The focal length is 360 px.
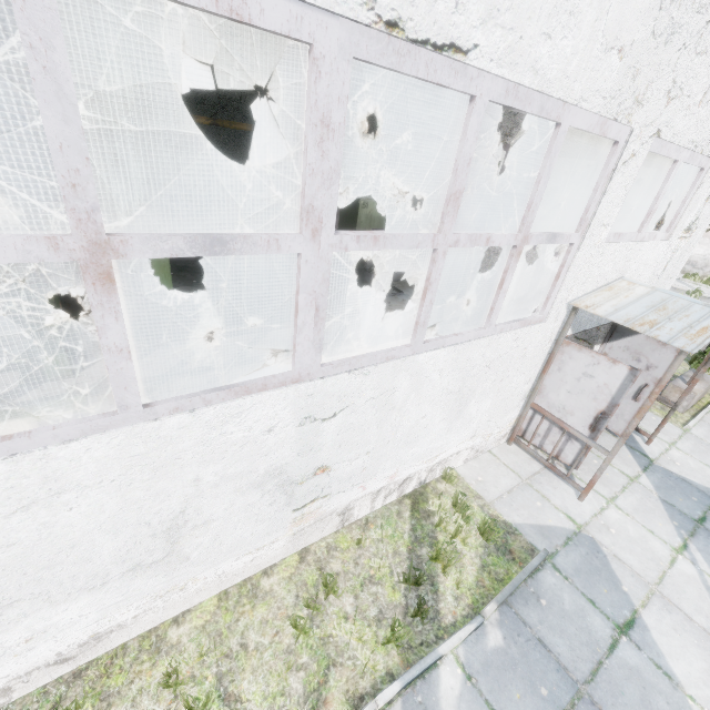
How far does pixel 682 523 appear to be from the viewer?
587cm

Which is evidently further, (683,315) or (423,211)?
(423,211)

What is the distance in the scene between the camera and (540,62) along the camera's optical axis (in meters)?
2.89

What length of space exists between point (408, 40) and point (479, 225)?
702 inches

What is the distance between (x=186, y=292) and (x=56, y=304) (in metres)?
4.43

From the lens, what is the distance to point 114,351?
7.25 feet

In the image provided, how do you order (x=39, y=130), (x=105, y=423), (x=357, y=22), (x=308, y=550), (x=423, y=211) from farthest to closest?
1. (x=423, y=211)
2. (x=39, y=130)
3. (x=308, y=550)
4. (x=105, y=423)
5. (x=357, y=22)

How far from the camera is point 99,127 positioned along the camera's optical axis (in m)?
8.98

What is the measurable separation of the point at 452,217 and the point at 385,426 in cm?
243

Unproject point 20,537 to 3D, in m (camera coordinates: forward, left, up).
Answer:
(2.43, 2.29, -1.25)

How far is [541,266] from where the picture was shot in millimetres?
10203

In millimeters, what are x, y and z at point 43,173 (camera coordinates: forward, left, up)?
(6262, 5489, 3199)

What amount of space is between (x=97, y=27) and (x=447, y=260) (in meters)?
15.6

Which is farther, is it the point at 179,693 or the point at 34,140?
the point at 34,140

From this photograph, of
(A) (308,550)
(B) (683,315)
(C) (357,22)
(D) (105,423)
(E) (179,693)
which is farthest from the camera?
(B) (683,315)

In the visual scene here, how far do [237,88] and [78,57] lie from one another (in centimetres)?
608

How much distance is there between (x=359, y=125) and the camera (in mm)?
15547

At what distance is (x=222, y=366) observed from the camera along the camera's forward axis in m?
7.71

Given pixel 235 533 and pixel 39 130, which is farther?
pixel 39 130

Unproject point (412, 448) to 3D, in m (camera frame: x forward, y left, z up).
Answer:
(4.98, -0.80, -1.31)

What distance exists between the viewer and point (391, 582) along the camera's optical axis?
14.5ft

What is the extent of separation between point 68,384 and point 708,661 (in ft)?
33.5

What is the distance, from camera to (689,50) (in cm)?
396
